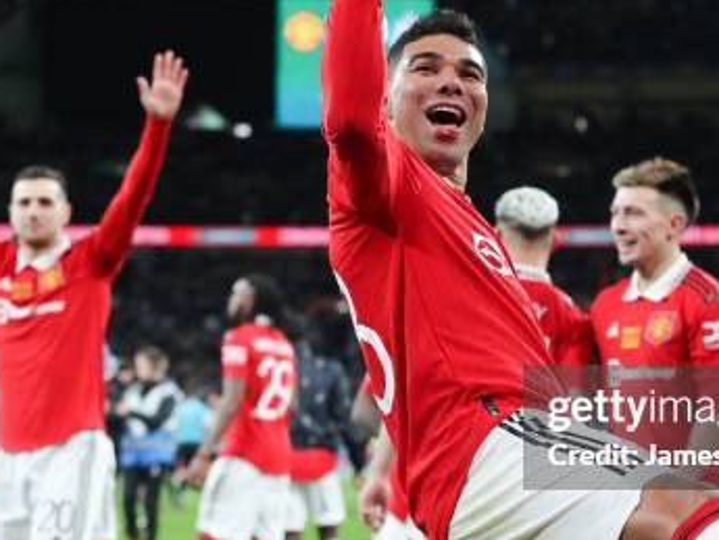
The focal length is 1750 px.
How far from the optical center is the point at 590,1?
44509 millimetres

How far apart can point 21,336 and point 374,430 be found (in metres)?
1.96

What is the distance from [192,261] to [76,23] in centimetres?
685

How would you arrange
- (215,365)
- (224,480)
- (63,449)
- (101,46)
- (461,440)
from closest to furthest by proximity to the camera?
1. (461,440)
2. (63,449)
3. (224,480)
4. (215,365)
5. (101,46)

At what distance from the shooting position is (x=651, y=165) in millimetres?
7282

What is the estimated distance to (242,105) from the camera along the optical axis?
1546 inches

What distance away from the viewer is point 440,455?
12.3ft

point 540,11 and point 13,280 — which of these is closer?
point 13,280

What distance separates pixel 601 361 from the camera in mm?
7082

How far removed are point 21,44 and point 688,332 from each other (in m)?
38.8

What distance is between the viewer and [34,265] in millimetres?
7593

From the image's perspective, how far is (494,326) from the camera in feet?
12.7

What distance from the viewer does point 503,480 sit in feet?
11.9

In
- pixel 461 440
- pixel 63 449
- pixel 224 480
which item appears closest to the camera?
pixel 461 440

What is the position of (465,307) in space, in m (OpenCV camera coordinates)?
(0.23, 0.08, 3.86)

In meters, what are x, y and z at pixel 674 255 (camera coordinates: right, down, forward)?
(1.28, -0.06, 7.10)

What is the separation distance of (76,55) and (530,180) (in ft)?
36.6

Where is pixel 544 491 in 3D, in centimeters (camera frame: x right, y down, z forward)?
(38, 45, 357)

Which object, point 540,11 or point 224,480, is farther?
point 540,11

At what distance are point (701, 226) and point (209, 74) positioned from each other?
11493 mm

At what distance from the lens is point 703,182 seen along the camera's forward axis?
42.6m

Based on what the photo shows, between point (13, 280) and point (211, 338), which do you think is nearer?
point (13, 280)

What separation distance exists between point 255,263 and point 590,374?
124 feet
